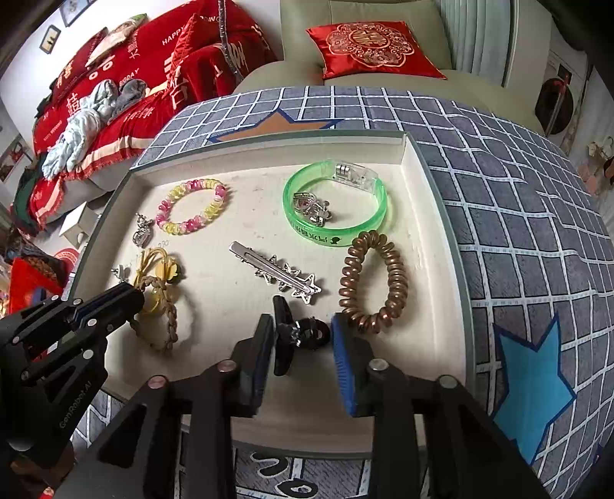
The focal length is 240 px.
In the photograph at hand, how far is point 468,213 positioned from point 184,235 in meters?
0.234

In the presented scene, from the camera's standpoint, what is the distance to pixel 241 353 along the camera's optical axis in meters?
0.088

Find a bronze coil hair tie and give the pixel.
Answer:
[374, 282]

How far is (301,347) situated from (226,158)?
0.174 metres

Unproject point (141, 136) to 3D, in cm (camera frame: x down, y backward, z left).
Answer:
(-52.7, -71.4, 66.6)

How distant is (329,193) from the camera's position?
17.7cm

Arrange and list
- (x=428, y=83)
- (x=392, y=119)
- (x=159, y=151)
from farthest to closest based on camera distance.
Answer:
(x=428, y=83) → (x=159, y=151) → (x=392, y=119)

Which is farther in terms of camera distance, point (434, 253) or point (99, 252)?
point (99, 252)

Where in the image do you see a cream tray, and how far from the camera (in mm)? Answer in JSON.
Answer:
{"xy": [413, 184], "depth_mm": 162}

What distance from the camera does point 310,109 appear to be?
0.259 metres

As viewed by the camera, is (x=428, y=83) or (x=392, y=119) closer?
(x=392, y=119)

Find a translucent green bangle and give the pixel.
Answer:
(334, 203)

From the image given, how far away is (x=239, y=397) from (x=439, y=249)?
12.8 cm

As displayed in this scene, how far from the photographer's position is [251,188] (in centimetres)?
19.1

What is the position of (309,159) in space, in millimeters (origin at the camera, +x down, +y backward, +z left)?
(-89, -192, -7)

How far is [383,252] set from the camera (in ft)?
0.446

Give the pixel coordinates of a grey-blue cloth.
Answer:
[517,214]

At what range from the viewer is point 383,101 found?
25.4cm

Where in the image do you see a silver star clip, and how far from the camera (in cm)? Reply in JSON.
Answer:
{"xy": [278, 272], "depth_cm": 14.5}

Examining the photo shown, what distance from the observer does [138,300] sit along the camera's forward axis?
13.4cm

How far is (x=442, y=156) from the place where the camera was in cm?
18.8

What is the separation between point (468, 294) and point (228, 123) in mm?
326
